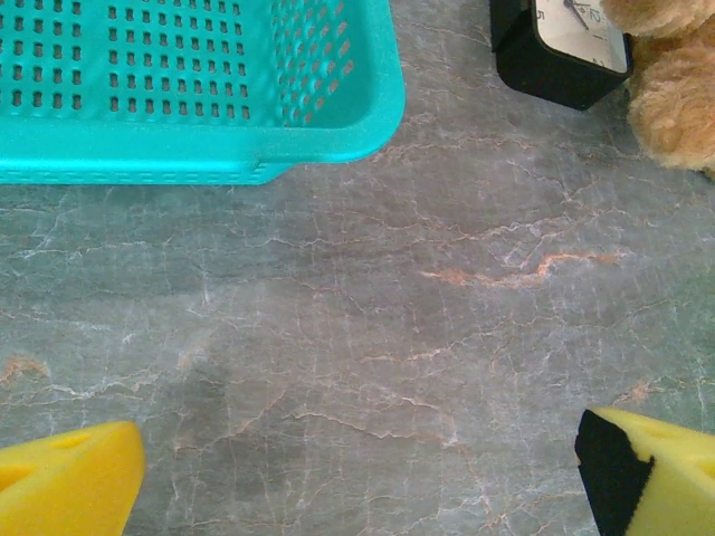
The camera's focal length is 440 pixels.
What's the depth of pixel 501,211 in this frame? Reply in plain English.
Pixel 501,211 is at a depth of 12.4 inches.
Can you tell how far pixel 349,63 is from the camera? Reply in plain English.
In this image, the depth of pixel 349,63 is roughly 7.6 inches.
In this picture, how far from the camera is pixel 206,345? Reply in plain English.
The camera's distance to pixel 206,345 comes out to 9.1 inches.
